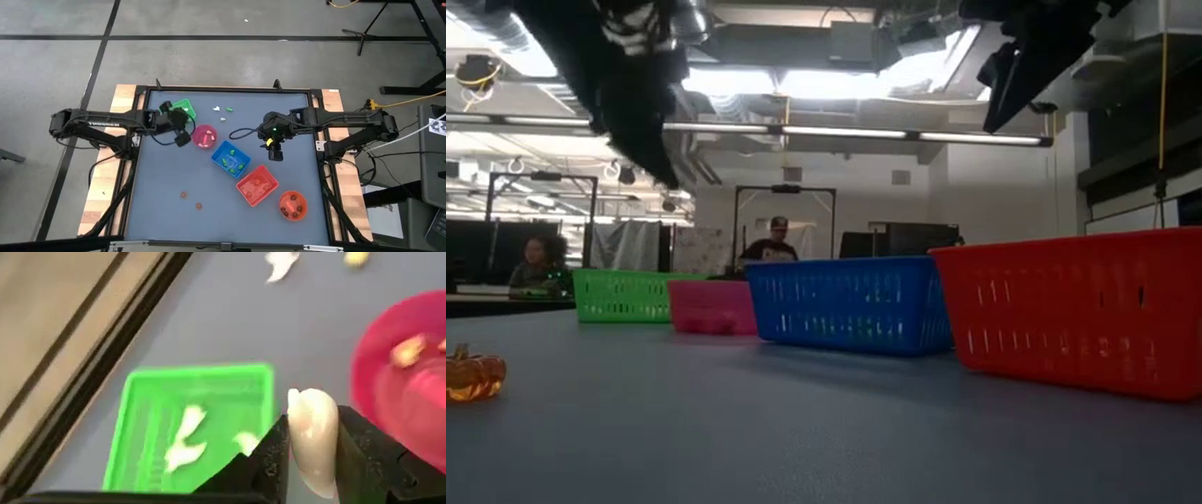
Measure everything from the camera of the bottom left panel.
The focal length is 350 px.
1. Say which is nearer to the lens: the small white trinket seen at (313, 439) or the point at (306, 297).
The small white trinket seen at (313, 439), it seems.
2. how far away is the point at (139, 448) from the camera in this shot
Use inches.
Roughly 10.6 inches from the viewpoint.
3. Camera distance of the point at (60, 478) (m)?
It's about 0.343 metres away.
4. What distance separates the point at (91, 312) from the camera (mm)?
Estimated at 1654 millimetres.
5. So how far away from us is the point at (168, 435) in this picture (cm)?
About 29.5 centimetres.
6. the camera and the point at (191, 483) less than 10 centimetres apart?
No.
